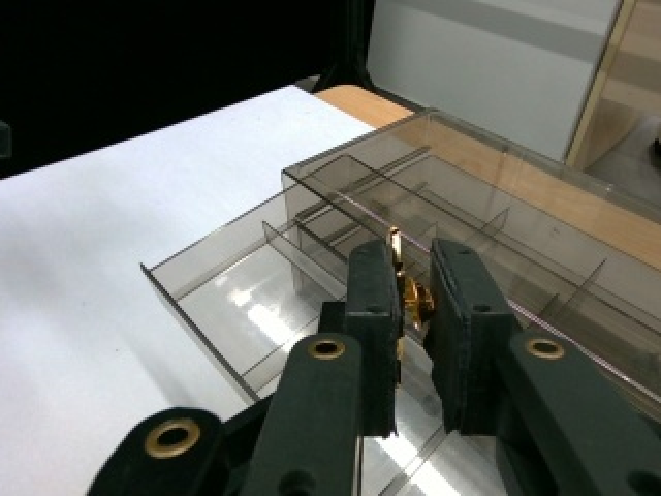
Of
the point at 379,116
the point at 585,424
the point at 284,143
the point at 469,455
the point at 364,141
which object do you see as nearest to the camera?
the point at 585,424

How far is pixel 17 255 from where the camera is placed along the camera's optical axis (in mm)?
368

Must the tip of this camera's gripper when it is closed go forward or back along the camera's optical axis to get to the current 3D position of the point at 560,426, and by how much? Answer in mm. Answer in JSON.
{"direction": "back", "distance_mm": 60}

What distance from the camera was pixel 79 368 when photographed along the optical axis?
0.290m

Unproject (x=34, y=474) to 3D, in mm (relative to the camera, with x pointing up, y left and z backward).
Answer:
(-116, 151, -243)

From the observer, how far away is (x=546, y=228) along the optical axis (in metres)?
0.282

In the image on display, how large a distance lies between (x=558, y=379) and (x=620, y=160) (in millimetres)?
1850

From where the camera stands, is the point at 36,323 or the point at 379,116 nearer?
the point at 36,323

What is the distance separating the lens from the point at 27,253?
370 millimetres

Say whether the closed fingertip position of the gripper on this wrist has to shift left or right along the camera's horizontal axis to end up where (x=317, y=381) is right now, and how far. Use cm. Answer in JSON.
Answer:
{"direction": "left", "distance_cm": 2.1}

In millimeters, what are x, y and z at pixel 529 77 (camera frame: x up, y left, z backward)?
(526, -614, -1329)

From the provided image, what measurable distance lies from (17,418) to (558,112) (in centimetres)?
146.2

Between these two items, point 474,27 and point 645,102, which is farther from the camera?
point 474,27

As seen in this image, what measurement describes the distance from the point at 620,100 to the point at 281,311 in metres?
1.317

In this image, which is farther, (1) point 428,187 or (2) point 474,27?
(2) point 474,27

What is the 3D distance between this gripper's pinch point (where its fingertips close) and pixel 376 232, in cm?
11.0

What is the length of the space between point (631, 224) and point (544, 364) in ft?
0.749

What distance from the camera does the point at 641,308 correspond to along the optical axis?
0.252 m

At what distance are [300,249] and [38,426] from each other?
6.87 inches

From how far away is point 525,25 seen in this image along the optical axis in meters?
1.270

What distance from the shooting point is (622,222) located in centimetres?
24.4

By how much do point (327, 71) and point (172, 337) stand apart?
54.92 inches

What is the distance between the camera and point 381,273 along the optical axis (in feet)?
0.299

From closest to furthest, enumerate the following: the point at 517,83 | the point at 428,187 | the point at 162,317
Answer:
the point at 162,317 < the point at 428,187 < the point at 517,83

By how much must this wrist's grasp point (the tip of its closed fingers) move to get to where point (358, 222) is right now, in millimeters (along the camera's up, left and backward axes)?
(20, 5, -117)

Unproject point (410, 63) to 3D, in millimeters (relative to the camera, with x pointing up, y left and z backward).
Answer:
(682, -295, -1630)

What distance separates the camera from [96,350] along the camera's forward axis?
0.983 feet
